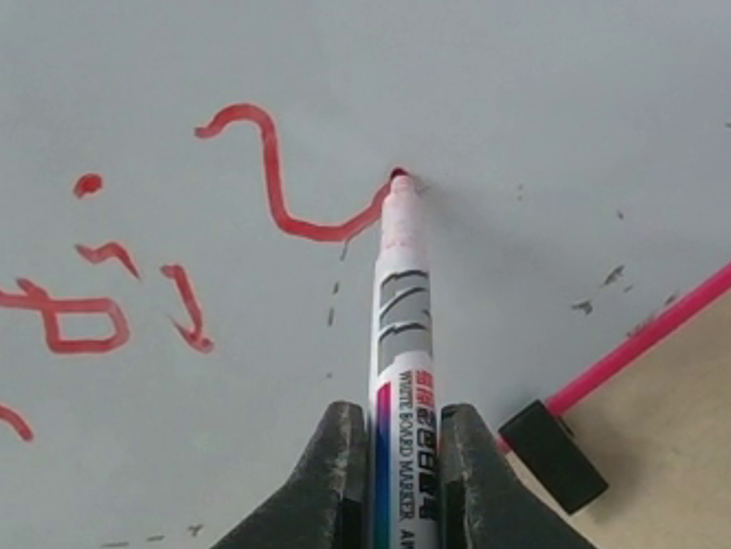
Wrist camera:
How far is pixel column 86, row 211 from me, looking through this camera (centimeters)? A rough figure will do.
19 centimeters
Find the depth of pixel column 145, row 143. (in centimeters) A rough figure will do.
18 centimeters
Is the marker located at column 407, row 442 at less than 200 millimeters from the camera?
yes
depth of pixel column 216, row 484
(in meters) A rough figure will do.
0.23 meters
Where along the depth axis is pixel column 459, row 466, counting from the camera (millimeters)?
122 millimeters
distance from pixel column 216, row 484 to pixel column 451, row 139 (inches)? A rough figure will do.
4 inches
